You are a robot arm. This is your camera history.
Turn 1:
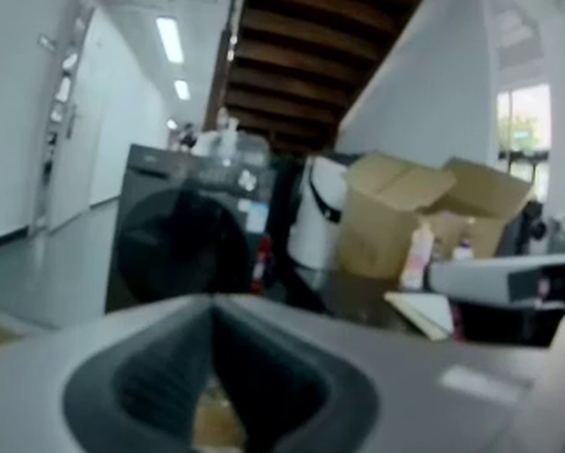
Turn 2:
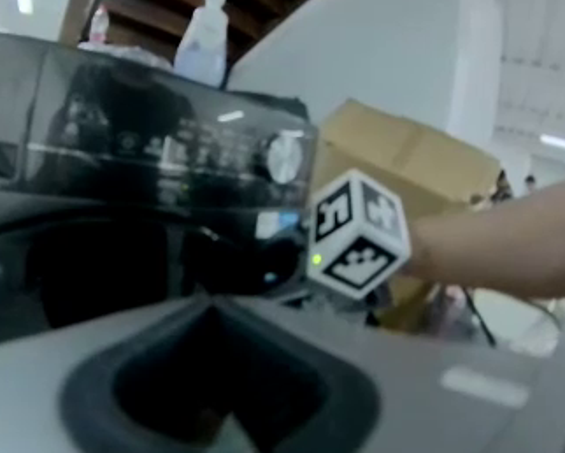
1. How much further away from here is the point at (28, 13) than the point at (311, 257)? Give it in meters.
~1.73 metres
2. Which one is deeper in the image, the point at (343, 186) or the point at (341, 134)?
the point at (341, 134)
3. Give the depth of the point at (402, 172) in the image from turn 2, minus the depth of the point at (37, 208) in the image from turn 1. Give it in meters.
-0.71 metres
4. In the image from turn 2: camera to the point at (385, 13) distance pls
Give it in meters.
~1.29 metres
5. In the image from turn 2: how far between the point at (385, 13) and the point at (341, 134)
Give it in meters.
~1.12 metres
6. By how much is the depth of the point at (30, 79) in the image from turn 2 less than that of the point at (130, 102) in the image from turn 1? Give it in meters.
2.83 metres
